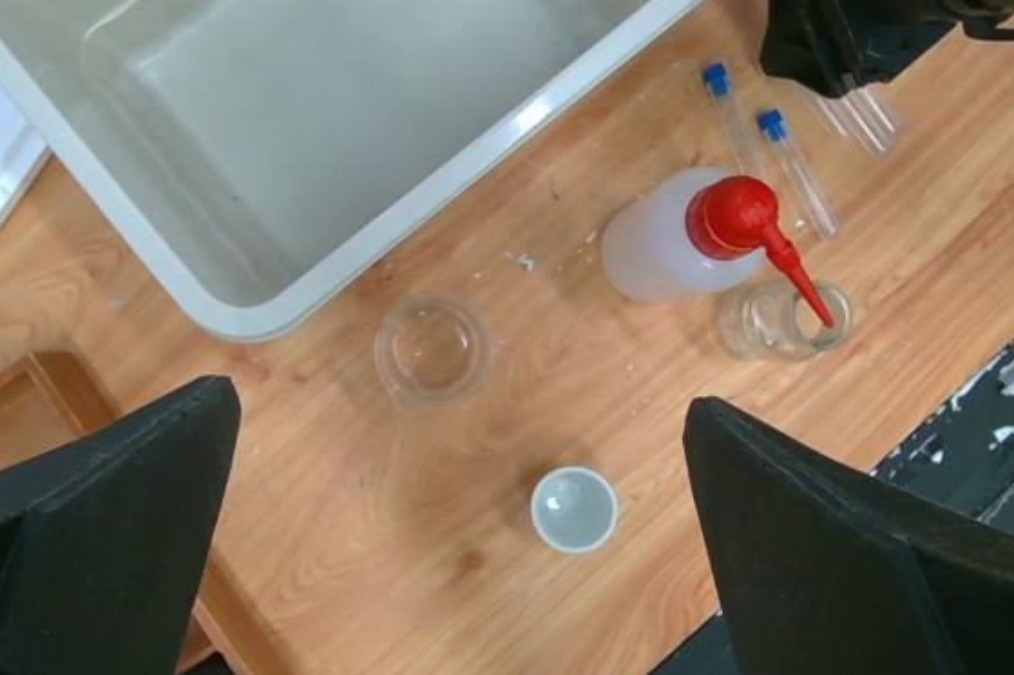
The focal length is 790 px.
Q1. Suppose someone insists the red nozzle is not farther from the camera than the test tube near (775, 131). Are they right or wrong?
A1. Right.

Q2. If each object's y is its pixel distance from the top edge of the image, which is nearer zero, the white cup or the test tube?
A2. The test tube.

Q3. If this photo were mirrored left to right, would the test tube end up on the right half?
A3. No.

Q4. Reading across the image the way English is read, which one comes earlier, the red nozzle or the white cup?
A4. The white cup.

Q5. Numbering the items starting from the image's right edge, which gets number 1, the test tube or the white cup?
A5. The test tube.

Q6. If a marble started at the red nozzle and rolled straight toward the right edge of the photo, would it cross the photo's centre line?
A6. No.

